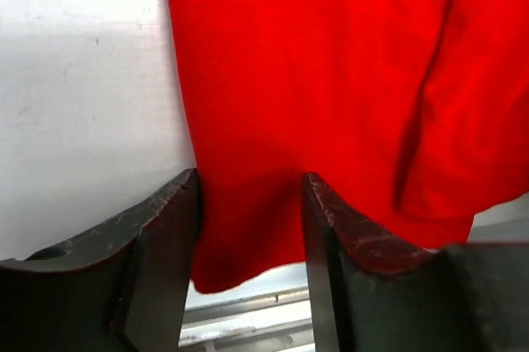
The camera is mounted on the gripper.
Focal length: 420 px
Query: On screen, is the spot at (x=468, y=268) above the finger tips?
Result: no
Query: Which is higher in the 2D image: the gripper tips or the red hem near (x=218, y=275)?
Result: the gripper tips
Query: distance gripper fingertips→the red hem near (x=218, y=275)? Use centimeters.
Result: 4.0 cm
